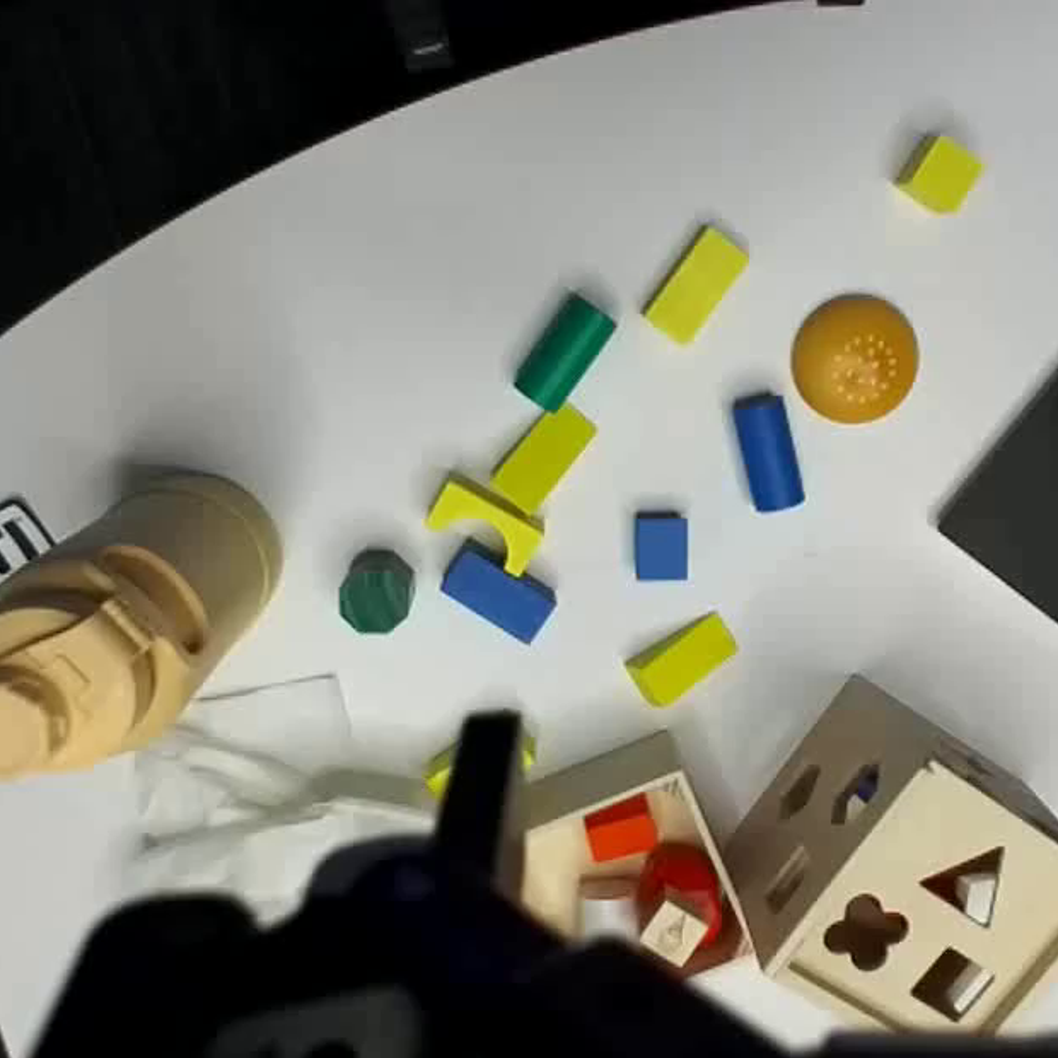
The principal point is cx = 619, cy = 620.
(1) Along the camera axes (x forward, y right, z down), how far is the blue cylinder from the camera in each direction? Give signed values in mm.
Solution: (688, 76, -114)
